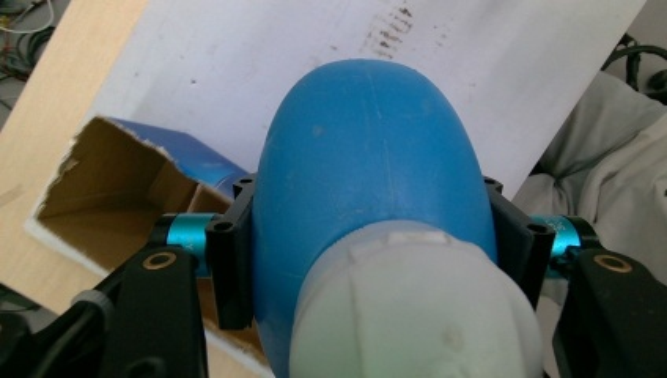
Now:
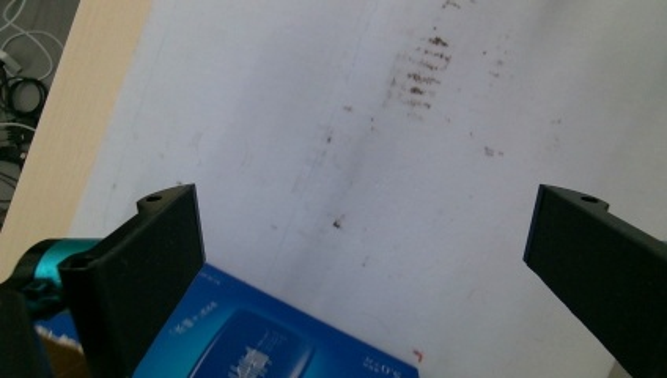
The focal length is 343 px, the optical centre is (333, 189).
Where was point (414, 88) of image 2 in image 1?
[383, 43]
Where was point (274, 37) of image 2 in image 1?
out of view
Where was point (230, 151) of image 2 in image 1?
[239, 63]
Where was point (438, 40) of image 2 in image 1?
[405, 10]
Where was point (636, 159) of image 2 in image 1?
[515, 119]
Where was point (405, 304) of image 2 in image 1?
hidden
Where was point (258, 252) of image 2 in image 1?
[250, 144]
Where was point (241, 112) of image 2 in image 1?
[252, 34]
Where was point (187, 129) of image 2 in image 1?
[206, 40]
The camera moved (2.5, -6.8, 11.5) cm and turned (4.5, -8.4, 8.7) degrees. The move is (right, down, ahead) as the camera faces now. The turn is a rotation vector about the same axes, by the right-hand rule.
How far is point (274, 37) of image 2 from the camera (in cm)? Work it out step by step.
In image 1: out of view, so can't triangulate
Depth by eye ≈ 30.7 cm
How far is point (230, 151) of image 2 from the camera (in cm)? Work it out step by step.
In image 1: (239, 63)
Lens distortion: small
Corrected for the turn = (239, 63) rotated by (-4.5, 8.4, -8.7) degrees = (278, 107)
Disparity in x = 278 - 230 = 48 px
Pixels from centre = 278 - 333 = -55 px
Depth = (focal length · move right - pixels from centre · move ahead) / disparity = (343 · 2.5 - (-55) · 11.5) / 48 = (857.5 - (-632.5)) / 48 = 1490 / 48 = 31.0 cm
